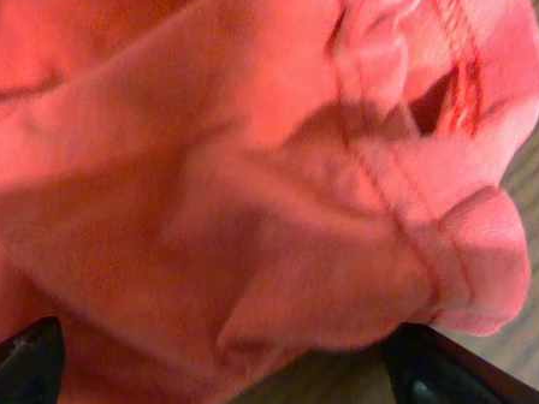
Looking down the gripper's axis, the fingertips are behind the cloth at pixel 183,168 by 0.027 meters.
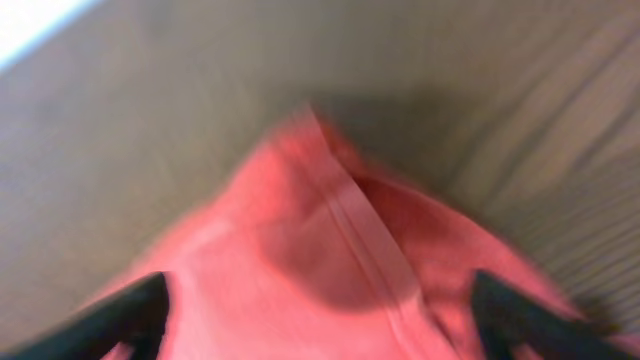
Looking down the gripper's axis, the fingertips are behind the cloth at pixel 321,265 by 0.063 meters.
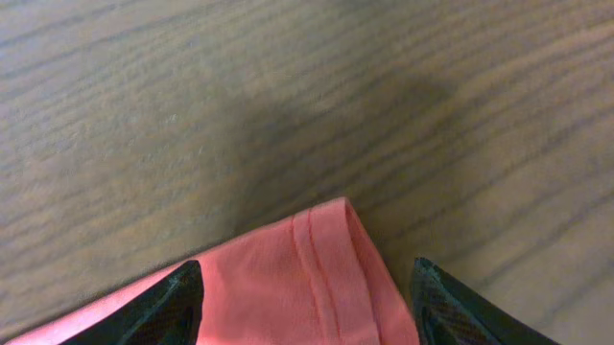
Looking down the gripper's axis, the fingertips are behind the cloth at pixel 301,290 by 0.009 meters.
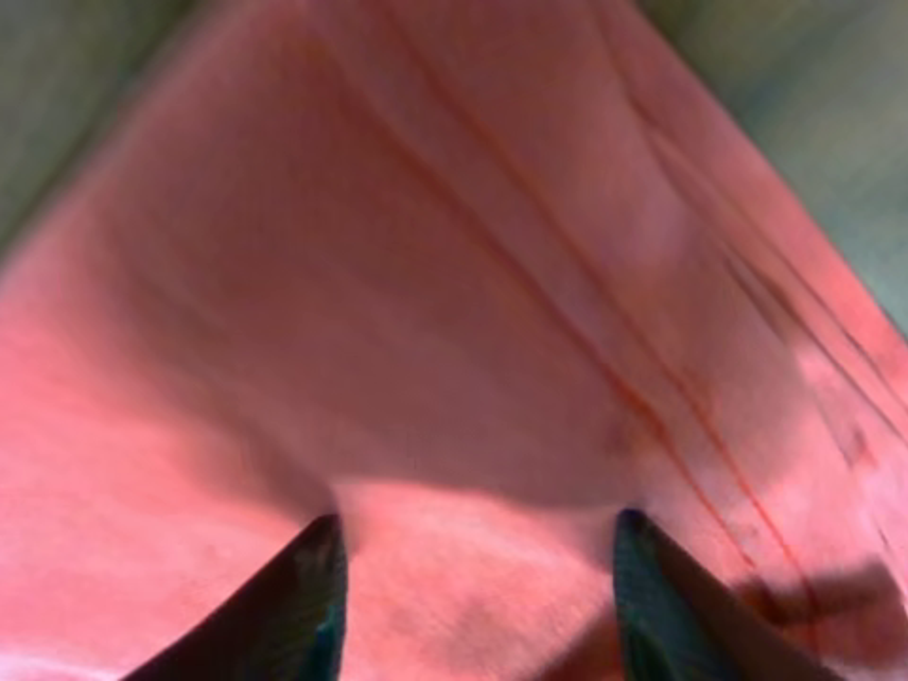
Looking down the gripper's axis, the fingertips are behind the cloth at pixel 428,290 by 0.007 meters.
